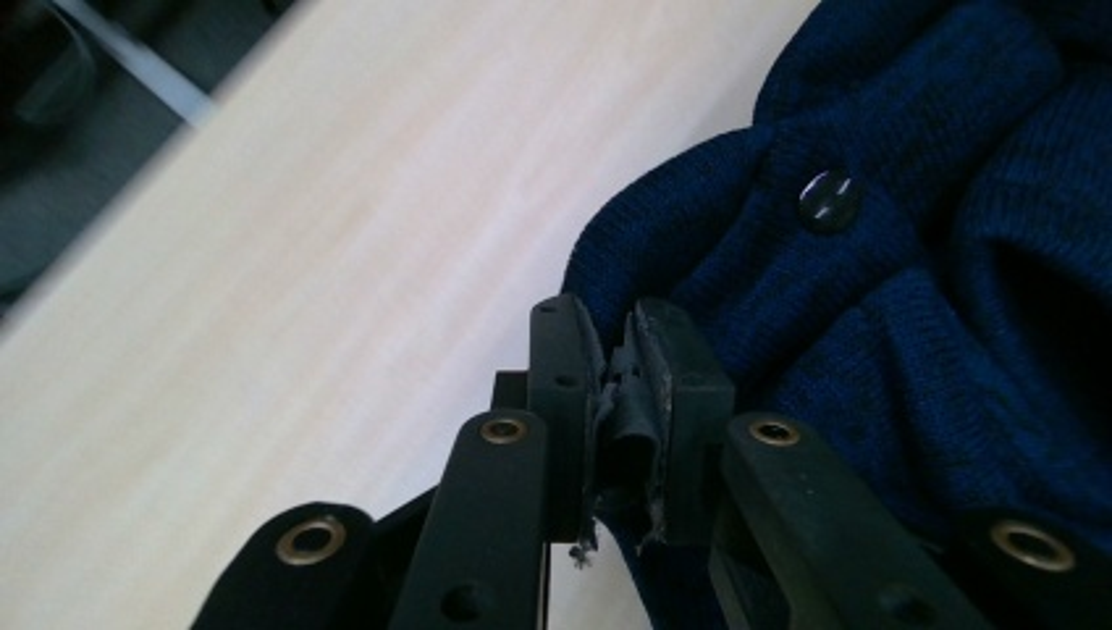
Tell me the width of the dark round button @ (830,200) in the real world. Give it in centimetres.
1.1cm
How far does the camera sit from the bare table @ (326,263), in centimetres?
23.3cm
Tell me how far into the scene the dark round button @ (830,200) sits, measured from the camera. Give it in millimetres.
104mm
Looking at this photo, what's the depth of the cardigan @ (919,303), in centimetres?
10.0cm
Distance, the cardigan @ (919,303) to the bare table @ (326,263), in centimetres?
20.8cm
